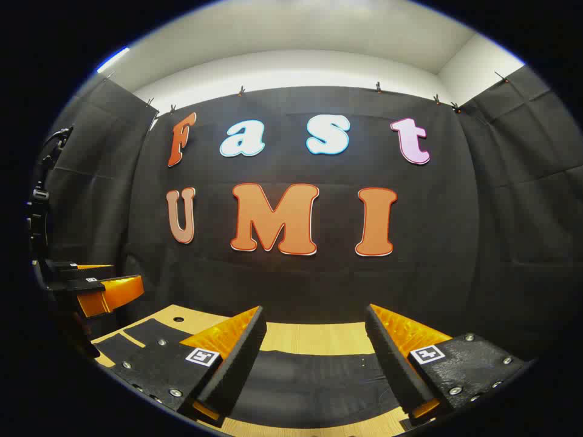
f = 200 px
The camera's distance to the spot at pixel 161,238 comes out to 83.8 centimetres.
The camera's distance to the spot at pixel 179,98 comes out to 88.5 centimetres.
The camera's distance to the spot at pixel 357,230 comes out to 74.9 centimetres.
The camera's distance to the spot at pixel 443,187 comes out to 71.9 centimetres.
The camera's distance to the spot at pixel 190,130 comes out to 87.1 centimetres.
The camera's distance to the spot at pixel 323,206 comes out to 76.6 centimetres.
